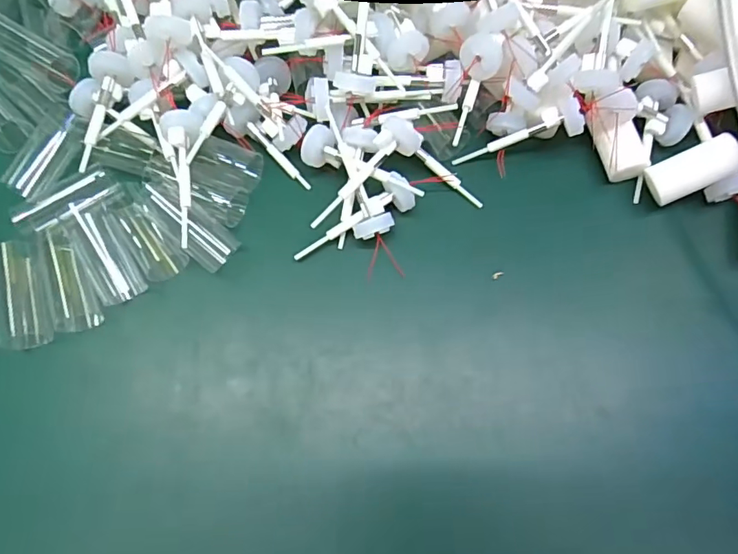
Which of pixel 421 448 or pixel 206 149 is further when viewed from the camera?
pixel 206 149

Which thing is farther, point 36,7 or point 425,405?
point 36,7

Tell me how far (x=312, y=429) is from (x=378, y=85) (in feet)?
0.557

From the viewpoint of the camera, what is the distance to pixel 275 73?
280 mm

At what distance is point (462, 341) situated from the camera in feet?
0.808

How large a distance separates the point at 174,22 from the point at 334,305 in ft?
0.508

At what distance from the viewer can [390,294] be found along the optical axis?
0.255 m

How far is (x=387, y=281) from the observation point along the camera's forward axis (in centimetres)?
25.6

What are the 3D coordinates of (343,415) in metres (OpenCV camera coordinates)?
(-0.012, 0.065, 0.238)

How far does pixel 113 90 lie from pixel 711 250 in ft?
1.047

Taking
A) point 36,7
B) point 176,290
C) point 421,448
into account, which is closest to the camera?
point 421,448

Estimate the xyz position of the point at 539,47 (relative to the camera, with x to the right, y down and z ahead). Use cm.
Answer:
(8.4, -11.3, 24.7)

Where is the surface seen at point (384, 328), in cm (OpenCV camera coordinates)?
(0.8, 2.6, 25.0)

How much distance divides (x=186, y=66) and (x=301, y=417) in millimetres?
182

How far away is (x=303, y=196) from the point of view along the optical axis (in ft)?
0.895

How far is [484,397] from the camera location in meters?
0.241

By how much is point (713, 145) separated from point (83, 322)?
323 mm

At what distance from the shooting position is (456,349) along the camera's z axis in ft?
0.806

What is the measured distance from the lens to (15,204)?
0.256m

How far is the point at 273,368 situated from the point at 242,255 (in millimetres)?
61

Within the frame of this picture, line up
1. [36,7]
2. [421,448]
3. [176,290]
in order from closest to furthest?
[421,448], [176,290], [36,7]

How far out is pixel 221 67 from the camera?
0.256 m
